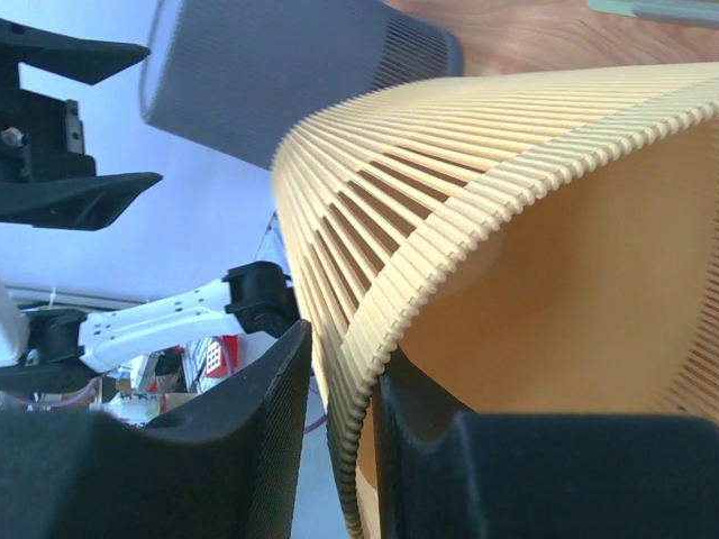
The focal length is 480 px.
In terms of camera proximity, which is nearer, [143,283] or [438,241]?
[438,241]

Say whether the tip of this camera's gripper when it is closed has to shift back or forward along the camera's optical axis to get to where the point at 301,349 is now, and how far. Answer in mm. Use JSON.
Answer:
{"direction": "back", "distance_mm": 28}

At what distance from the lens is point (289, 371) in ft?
0.347

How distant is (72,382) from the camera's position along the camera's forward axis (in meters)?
0.592

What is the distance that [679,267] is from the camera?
19.9 centimetres

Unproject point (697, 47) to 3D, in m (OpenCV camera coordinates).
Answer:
(0.245, -0.161, 0.345)

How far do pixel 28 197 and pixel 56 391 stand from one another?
37.9cm

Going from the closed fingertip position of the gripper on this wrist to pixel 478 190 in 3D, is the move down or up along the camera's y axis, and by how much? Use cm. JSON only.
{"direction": "up", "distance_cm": 3.5}

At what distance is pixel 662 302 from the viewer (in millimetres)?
205

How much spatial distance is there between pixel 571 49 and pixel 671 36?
88mm

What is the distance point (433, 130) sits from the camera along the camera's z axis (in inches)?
5.36

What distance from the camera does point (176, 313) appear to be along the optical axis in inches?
23.30

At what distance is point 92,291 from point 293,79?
2.035 feet

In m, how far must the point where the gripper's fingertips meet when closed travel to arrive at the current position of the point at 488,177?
0.069

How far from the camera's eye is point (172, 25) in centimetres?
44.1

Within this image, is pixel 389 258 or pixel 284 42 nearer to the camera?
pixel 389 258

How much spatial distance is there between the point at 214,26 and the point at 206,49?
22mm

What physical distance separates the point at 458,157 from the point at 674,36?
0.356 metres

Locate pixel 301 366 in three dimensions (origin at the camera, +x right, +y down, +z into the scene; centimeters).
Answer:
(-1.5, 2.5, 12.4)

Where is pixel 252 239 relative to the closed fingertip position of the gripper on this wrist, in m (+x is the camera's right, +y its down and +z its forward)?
(-0.206, -0.078, 0.807)

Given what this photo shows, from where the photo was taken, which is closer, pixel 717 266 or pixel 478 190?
pixel 478 190

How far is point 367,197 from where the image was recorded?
0.142 meters

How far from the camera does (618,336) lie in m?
0.212

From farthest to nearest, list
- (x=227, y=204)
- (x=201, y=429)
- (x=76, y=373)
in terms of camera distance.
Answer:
(x=227, y=204)
(x=76, y=373)
(x=201, y=429)

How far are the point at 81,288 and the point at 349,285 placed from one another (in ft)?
2.937

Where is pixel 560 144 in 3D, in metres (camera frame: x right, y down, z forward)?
(0.041, -0.026, 0.098)

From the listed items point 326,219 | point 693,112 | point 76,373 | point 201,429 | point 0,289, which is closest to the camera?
point 201,429
